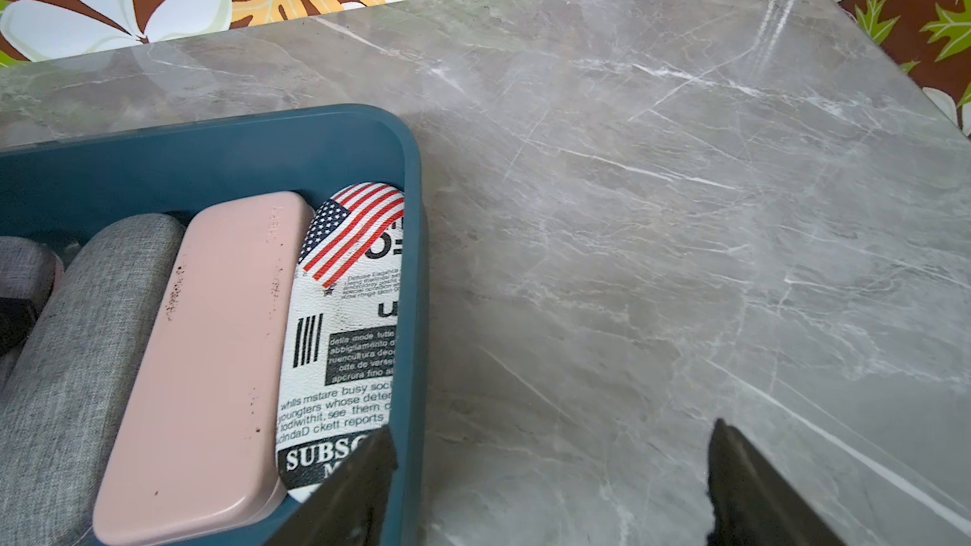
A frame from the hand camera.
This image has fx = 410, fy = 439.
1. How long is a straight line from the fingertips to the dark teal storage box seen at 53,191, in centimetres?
~33.9 cm
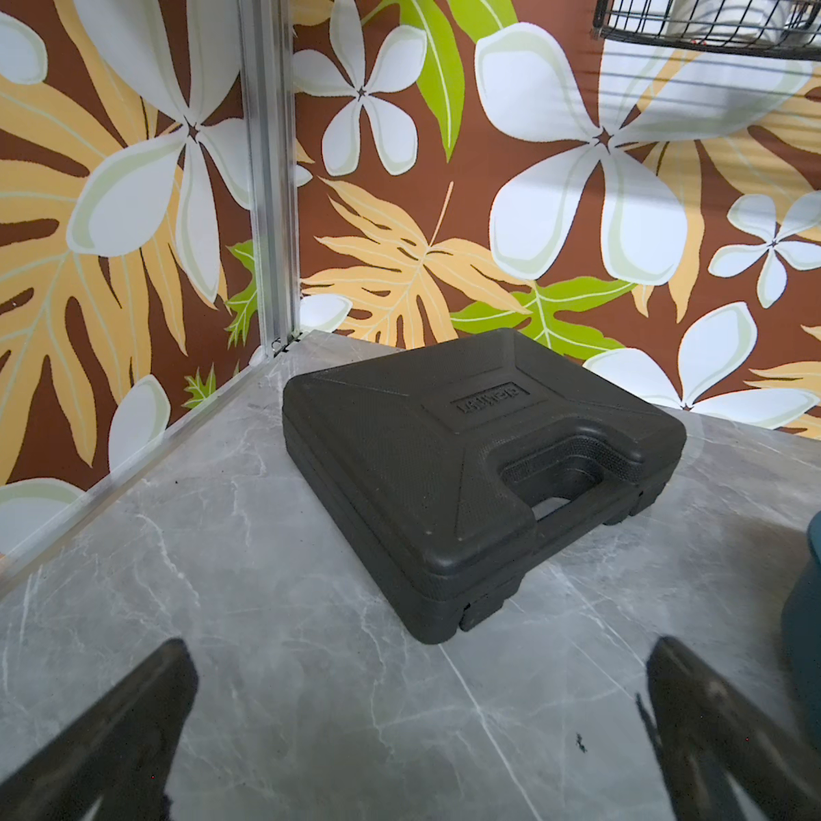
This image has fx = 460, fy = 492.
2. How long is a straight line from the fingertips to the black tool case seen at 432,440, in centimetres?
~18.1 cm
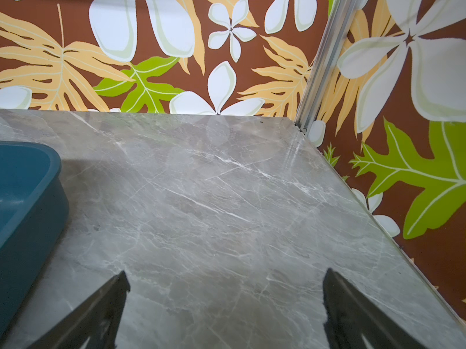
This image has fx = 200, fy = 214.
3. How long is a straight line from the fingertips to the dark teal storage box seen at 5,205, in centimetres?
~27.0 cm
